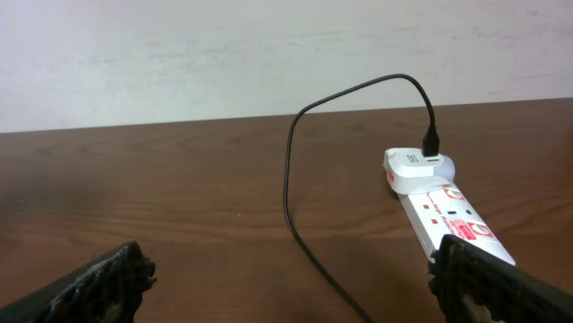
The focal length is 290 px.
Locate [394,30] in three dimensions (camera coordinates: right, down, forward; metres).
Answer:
(0.199, -0.232, 0.520)

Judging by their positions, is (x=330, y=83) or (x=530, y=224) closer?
(x=530, y=224)

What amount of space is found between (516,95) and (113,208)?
74.8 cm

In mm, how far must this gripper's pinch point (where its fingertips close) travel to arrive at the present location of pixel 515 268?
62

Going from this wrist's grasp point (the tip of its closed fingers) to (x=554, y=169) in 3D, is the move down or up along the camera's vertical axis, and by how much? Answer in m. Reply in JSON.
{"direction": "up", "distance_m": 0.023}

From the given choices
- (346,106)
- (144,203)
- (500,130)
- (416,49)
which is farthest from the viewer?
(346,106)

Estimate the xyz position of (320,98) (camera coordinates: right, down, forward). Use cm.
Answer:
(7.3, -12.5, 58.8)

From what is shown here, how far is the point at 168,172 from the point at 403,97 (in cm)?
47.2

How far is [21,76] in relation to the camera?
1.972ft

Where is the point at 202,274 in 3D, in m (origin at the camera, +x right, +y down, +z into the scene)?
(-0.081, 0.115, 0.290)

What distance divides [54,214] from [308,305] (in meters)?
0.370

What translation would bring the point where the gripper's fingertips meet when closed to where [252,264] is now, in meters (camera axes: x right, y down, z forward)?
(-0.031, 0.071, 0.200)

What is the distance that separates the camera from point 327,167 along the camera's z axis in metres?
0.430

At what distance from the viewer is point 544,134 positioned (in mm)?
455

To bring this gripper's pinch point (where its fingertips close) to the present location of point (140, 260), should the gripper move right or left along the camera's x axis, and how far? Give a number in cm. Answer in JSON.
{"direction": "left", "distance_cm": 4.2}

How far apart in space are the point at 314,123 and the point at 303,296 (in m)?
0.364

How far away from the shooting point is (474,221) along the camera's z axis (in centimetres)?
28.2

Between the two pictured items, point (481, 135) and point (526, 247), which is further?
point (481, 135)

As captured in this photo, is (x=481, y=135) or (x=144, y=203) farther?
(x=481, y=135)

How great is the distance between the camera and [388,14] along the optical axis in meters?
0.507

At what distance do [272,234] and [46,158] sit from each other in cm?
49.7

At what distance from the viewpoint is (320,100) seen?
0.590 meters

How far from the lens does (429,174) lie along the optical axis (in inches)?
12.49

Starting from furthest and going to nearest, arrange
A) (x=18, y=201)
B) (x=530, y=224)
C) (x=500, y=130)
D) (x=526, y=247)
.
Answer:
(x=500, y=130) > (x=18, y=201) > (x=530, y=224) > (x=526, y=247)

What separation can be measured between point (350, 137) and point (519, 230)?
0.868 ft

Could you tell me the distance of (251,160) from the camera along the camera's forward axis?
0.467m

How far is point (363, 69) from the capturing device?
55.5cm
